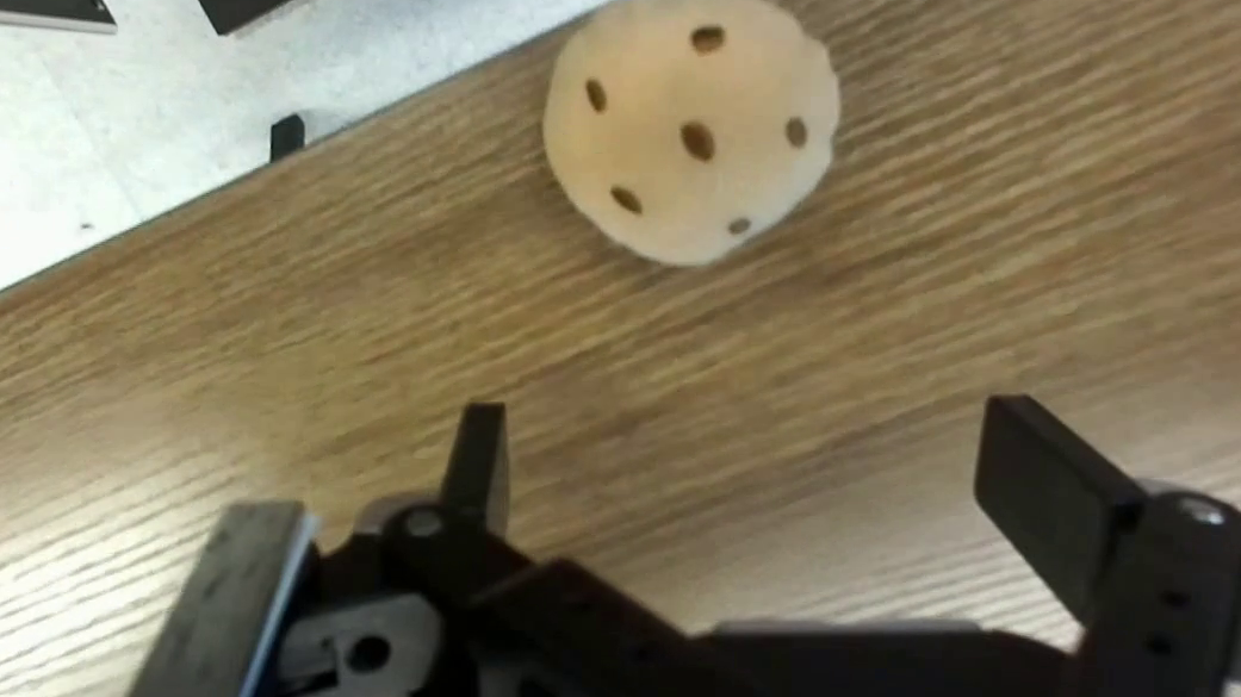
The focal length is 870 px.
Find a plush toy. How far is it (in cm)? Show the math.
Position in the image: (693, 94)
Edges: (588, 217), (790, 15)
Size in the image = √((790 − 588)² + (217 − 15)²) = 286 px
Actual size ≈ 5.5 cm
Depth = focal length × actual size ÷ size in the image = 870 × 5.5 ÷ 286 = 16.7 cm
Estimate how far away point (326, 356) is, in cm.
21.7
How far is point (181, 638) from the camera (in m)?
0.09
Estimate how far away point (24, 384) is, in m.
0.22
